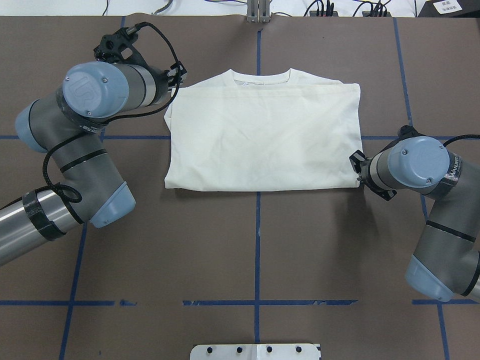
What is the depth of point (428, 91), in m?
0.95
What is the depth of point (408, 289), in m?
0.77
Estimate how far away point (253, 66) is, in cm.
98.0
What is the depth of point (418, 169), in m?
0.51
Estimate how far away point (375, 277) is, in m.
0.78
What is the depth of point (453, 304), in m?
0.76
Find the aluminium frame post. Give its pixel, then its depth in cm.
(258, 11), 99.3 cm
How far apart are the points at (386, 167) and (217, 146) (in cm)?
43.5
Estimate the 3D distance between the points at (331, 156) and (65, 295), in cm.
67.8
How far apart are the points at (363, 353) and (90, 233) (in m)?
0.66
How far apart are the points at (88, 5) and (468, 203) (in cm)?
129.8
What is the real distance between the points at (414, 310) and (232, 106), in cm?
65.3
